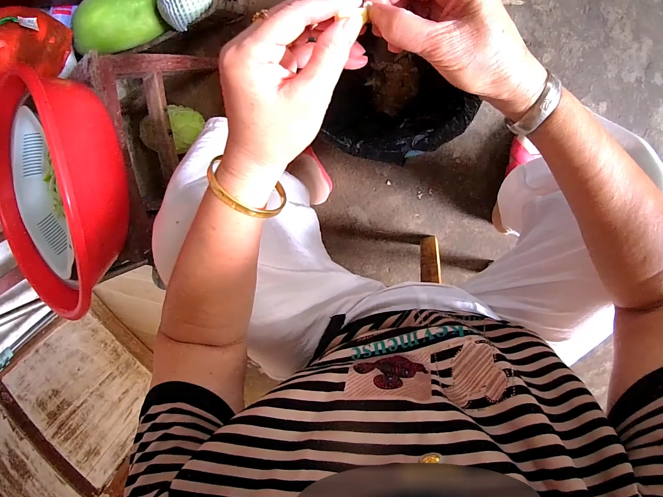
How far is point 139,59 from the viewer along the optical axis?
17.62 inches

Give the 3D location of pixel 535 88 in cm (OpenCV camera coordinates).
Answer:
(11.9, -9.4, 14.4)

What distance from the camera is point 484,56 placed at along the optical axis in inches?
5.50

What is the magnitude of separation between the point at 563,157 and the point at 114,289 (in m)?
1.678

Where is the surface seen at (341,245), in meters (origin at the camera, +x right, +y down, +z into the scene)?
(0.027, -0.008, 0.827)

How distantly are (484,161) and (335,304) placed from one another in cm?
45.7

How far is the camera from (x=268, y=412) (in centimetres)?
20.8

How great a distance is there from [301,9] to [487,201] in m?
0.637

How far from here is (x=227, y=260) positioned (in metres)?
0.235

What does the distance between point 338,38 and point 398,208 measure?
23.80 inches

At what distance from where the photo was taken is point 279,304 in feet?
1.199

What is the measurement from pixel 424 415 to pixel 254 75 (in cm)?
22.3

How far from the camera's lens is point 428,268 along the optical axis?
64.1cm

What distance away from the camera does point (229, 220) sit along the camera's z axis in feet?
0.711

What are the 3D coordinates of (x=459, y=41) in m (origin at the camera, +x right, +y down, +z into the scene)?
(0.068, -0.113, 0.139)

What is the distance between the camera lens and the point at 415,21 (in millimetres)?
139

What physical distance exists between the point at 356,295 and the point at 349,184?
366mm

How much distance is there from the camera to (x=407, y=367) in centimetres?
24.1
